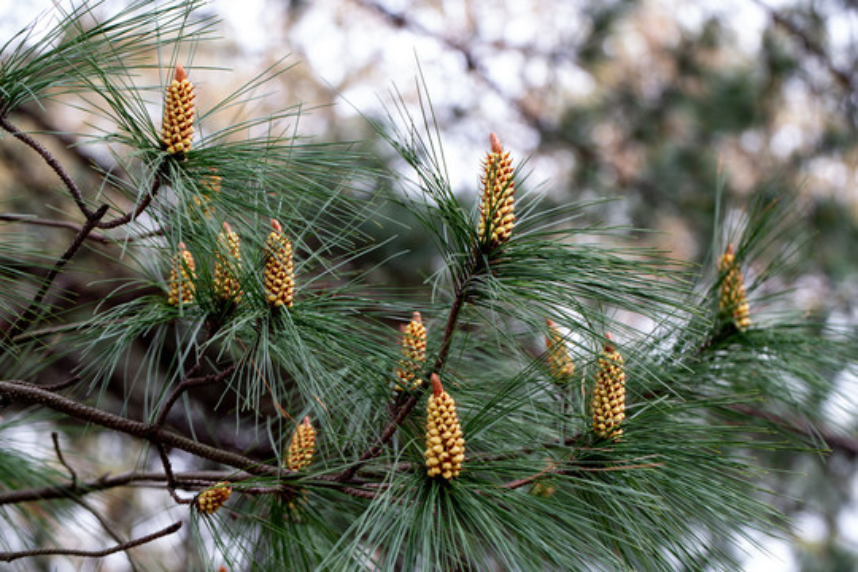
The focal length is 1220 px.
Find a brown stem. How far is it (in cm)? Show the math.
Location: (436, 369)
Edge pixels: (347, 482), (482, 259)
Apparent size = sqrt((482 - 347)**2 + (482 - 259)**2) = 261 px
Physical size ~ 12.5 cm
Depth = focal length * physical size / apparent size = 1220 * 12.5 / 261 = 58.4 cm
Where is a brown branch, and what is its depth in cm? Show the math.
Location: (188, 386)
Edge pixels: (154, 420), (234, 364)
Apparent size = sqrt((234 - 154)**2 + (420 - 364)**2) = 98 px
Physical size ~ 4.7 cm
Depth = focal length * physical size / apparent size = 1220 * 4.7 / 98 = 58.5 cm
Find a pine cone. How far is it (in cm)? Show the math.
Location: (496, 196)
Edge pixels: (494, 247), (496, 135)
Apparent size = sqrt((496 - 494)**2 + (247 - 135)**2) = 112 px
Physical size ~ 5.4 cm
Depth = focal length * physical size / apparent size = 1220 * 5.4 / 112 = 58.8 cm
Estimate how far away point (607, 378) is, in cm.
62.1
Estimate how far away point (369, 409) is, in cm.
66.1
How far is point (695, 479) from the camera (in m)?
0.615
